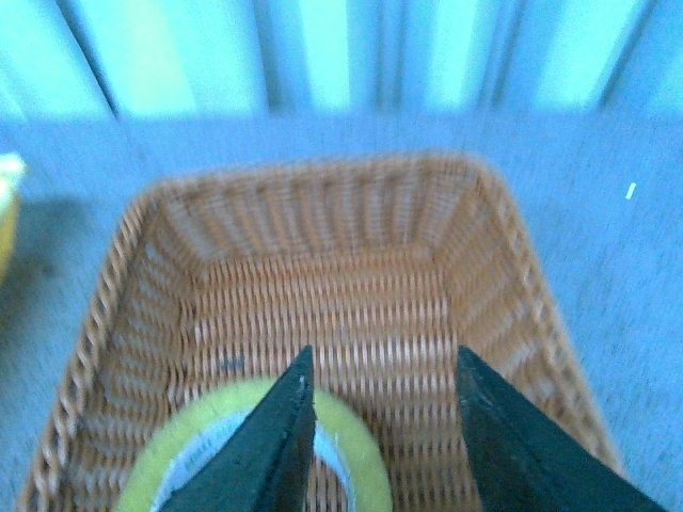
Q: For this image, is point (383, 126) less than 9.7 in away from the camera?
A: no
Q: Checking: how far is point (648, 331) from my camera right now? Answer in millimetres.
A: 273 mm
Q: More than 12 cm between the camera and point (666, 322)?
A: yes
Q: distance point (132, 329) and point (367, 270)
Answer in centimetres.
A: 15.7 cm
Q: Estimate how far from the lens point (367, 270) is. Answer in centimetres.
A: 30.9 cm
